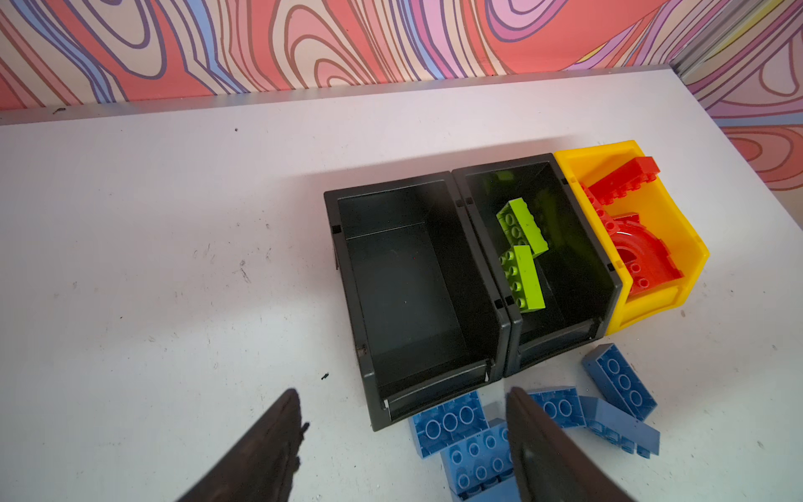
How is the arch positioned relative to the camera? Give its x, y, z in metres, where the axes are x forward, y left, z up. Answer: (0.309, -0.264, -0.015)
